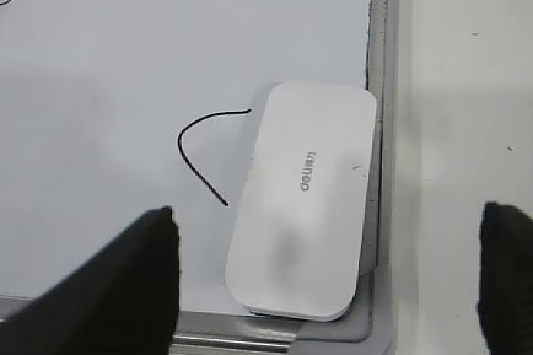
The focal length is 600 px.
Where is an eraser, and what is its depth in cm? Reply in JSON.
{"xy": [302, 199], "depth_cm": 30.0}
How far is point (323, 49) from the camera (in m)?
0.399
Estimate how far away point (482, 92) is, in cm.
38.9
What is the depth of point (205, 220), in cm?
32.8
